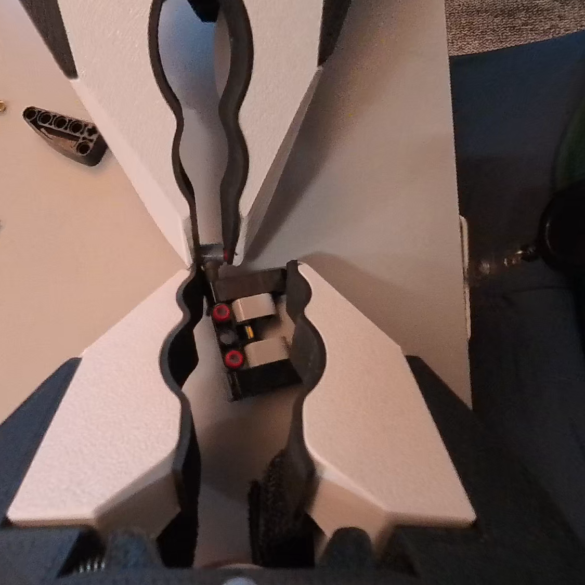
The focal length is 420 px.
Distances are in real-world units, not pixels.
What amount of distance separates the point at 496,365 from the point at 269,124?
151 millimetres

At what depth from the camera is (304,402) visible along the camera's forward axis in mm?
81

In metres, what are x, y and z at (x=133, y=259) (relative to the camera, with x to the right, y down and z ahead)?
(-0.063, -0.012, 0.160)

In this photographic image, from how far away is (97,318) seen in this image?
154mm

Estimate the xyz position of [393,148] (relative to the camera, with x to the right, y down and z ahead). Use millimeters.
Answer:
(37, -54, 169)

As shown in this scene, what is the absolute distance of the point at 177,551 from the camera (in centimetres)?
13.0

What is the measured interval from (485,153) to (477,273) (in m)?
0.08

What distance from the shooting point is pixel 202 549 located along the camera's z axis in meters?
0.13

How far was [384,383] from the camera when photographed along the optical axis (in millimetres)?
88

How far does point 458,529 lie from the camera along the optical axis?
0.06 meters

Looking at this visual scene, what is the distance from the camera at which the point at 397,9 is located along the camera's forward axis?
18.6cm

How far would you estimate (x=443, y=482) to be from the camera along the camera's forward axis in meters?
0.07

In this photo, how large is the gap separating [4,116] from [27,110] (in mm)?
20

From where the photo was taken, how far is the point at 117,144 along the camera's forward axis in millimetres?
109

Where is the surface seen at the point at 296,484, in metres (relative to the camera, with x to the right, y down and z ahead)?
(0.000, 0.034, 0.073)
